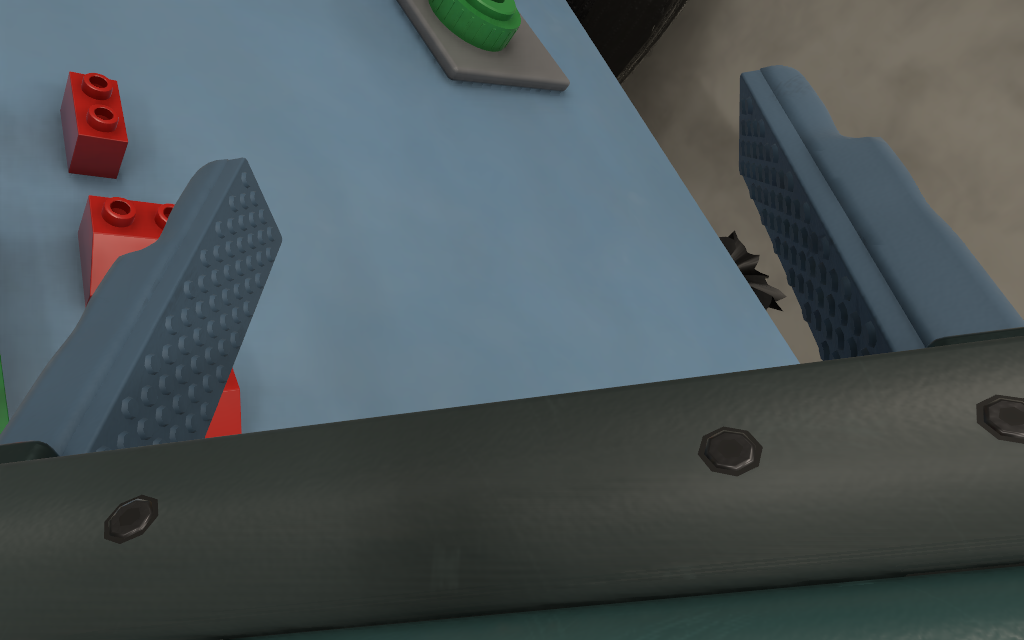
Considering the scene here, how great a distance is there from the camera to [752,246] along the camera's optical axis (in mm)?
1919

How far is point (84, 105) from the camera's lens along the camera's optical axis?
0.269 m

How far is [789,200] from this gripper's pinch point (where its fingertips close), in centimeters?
5.8

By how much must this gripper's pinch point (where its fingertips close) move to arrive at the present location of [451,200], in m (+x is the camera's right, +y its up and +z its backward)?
(-0.027, 0.030, -0.240)

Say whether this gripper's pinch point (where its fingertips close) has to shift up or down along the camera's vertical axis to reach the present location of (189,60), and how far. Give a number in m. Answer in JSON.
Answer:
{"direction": "up", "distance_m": 0.084}

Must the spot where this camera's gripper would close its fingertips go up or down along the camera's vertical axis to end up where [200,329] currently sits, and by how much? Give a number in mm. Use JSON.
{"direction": "down", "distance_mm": 32}

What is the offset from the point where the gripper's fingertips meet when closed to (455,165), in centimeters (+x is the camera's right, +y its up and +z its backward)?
(-2.6, 5.1, -26.0)

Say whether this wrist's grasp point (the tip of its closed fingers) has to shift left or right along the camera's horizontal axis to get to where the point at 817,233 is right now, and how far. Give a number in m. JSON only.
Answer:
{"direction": "right", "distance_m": 0.045}

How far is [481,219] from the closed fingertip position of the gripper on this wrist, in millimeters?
246

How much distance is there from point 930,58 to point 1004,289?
0.502 metres

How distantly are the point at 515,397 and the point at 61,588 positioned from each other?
0.895 ft

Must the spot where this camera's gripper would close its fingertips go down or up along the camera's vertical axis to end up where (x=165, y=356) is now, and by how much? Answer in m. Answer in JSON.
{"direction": "down", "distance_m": 0.036}

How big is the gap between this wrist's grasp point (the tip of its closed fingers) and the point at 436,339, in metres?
0.182

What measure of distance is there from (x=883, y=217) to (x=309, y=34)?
370 millimetres

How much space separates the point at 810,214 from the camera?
0.106 m

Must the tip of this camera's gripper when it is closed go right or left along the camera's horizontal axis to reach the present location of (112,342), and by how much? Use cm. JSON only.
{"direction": "left", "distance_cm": 5.2}

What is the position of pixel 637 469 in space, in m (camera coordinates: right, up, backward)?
(0.010, -0.012, -0.060)

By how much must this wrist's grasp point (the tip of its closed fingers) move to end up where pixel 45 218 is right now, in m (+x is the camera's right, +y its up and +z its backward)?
(-0.152, 0.003, -0.107)

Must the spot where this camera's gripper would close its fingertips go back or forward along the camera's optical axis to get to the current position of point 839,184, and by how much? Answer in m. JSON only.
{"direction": "back", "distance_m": 0.045}

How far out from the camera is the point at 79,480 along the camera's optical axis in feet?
0.232
